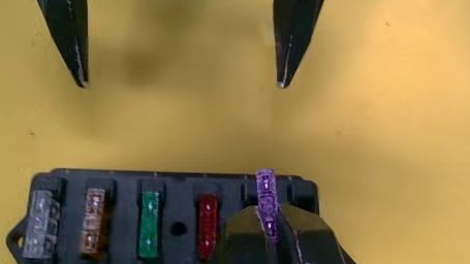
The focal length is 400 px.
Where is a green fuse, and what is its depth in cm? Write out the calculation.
Position in the image: (147, 226)
Edges: (147, 259), (150, 192)
Span in the image = √((150 - 147)² + (259 - 192)²) = 67 px
Actual span ≈ 2.0 cm
Depth = focal length · actual span / span in the image = 400 · 2.0 / 67 = 11.9 cm
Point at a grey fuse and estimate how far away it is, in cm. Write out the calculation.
Position in the image: (40, 224)
Edges: (37, 259), (48, 191)
Span in the image = √((48 - 37)² + (259 - 191)²) = 69 px
Actual span ≈ 2.0 cm
Depth = focal length · actual span / span in the image = 400 · 2.0 / 69 = 11.6 cm
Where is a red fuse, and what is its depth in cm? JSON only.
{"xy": [208, 226], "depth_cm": 11.8}
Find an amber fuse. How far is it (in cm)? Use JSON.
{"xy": [95, 220], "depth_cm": 11.4}
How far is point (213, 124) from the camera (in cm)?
16.3
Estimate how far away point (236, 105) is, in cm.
16.7
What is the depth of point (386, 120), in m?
0.175
